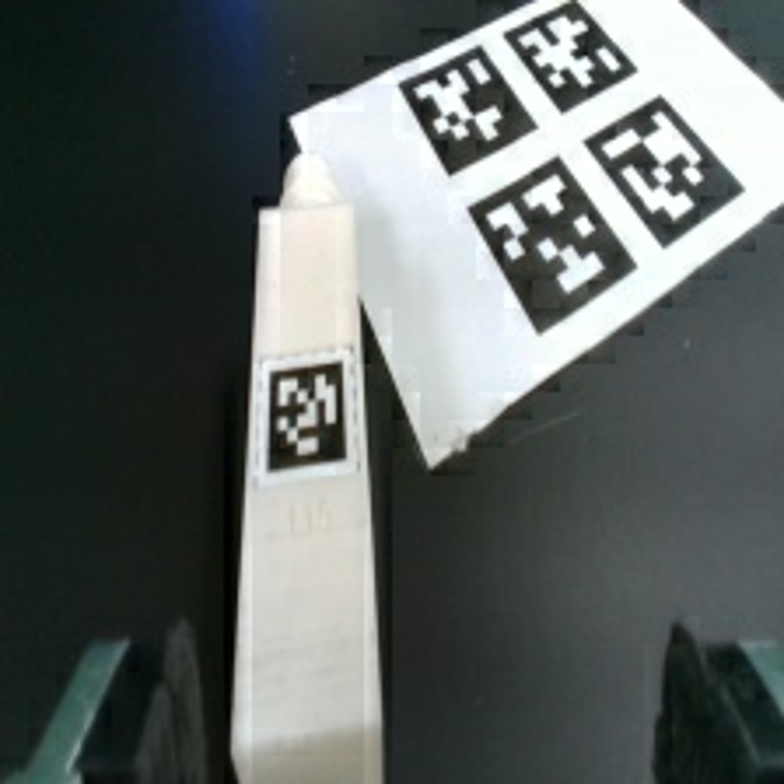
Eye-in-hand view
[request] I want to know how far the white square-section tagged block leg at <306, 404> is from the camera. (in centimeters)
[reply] 15
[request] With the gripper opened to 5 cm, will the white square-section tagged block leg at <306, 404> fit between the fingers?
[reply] yep
